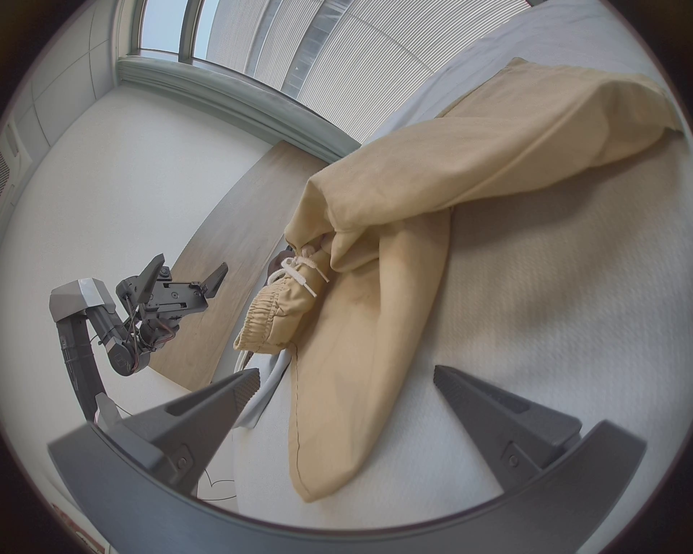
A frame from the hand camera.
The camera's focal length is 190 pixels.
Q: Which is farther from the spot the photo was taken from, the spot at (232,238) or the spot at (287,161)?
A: the spot at (287,161)
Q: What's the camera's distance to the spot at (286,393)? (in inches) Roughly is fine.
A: 8 inches
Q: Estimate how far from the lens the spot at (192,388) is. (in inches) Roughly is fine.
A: 24 inches
